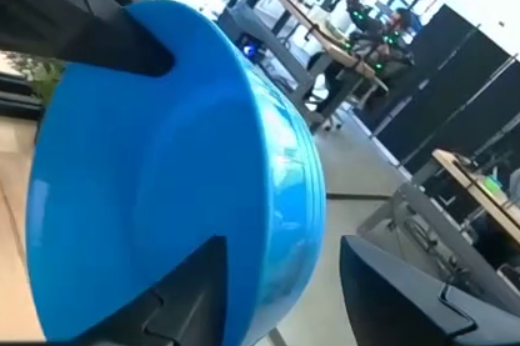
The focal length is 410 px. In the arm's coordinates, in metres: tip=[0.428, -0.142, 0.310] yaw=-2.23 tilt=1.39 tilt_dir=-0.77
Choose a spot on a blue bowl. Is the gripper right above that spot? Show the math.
Blue bowl: pixel (176, 161)
Spot straight below the gripper: (293, 259)
Gap right in the picture ≈ -0.034 m
Gap up in the picture ≈ 0.061 m
Picture right, in the arm's axes = (cos(yaw), sin(yaw)) = (cos(-2.23), sin(-2.23)) = (-0.612, -0.790)
Picture up, in the arm's axes = (-sin(yaw), cos(yaw)) = (0.790, -0.612)
Move = gap right × picture right + gap up × picture up = -0.034 × (-0.612, -0.790) + 0.061 × (0.790, -0.612) = (0.069, -0.010) m
Goal = tip + move = (0.428, -0.142) + (0.069, -0.010) = (0.497, -0.152) m
Distance to move = √(0.069² + (-0.010)²) = 0.070 m
Lined up (within 0.02 m)? 0.070 ≥ 0.02, so no
